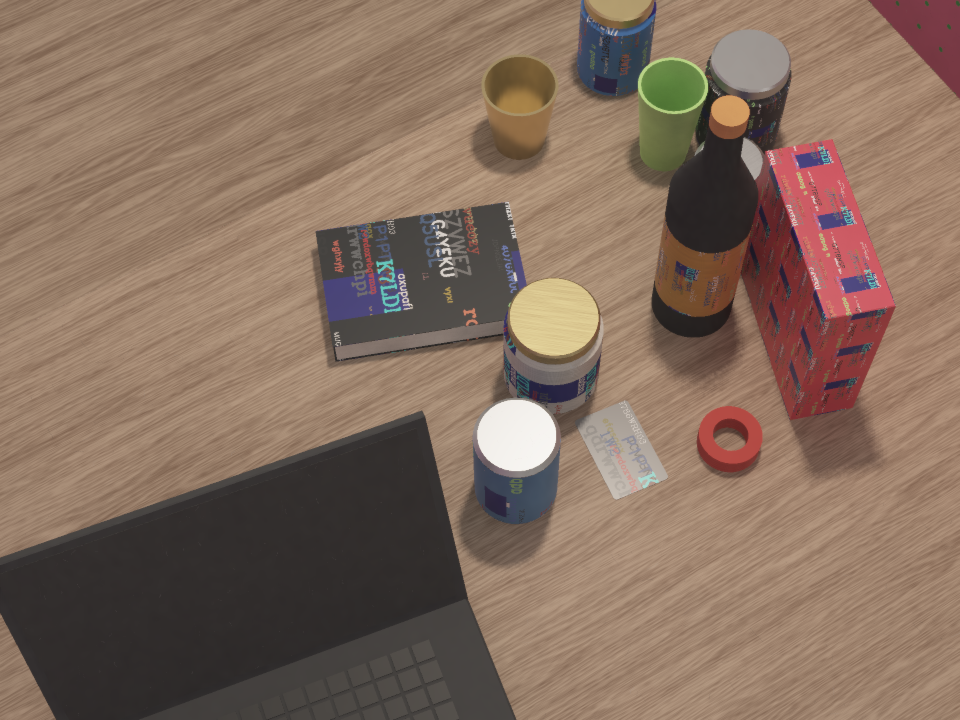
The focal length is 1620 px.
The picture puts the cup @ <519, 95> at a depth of 1.62 m.
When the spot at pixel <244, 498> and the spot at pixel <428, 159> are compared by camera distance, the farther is the spot at pixel <428, 159>.
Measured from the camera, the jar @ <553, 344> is 1.40 m away.
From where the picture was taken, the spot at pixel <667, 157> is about 1.59 m away.
